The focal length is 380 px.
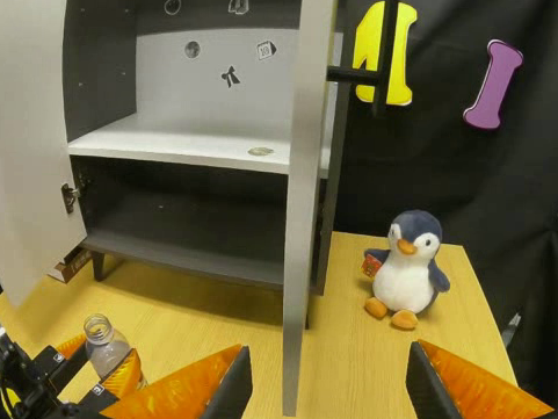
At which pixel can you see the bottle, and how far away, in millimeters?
(104, 348), 375 millimeters

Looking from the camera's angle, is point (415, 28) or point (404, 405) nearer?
point (404, 405)

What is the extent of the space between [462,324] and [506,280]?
2.324 feet

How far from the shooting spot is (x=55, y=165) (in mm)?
662

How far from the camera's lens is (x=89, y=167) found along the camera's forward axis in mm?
772

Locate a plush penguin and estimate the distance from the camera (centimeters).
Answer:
[407,267], 70.5 centimeters

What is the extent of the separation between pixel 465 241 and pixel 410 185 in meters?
0.339

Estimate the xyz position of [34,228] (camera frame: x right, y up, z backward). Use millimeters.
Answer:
(-478, -29, -630)

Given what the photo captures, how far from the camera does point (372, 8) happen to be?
860 millimetres

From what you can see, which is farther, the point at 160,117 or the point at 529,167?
the point at 529,167

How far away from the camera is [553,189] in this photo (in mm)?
1083

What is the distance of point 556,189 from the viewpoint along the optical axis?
1.080 metres

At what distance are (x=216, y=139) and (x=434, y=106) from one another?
0.696 m

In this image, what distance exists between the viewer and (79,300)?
0.770 meters

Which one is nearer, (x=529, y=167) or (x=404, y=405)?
(x=404, y=405)

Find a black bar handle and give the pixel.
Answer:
(390,6)

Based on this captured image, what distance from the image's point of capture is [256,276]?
0.700 m

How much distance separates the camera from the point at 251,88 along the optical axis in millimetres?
781

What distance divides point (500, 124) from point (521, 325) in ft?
3.002

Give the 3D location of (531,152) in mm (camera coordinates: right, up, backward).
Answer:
(823, 233, -1047)
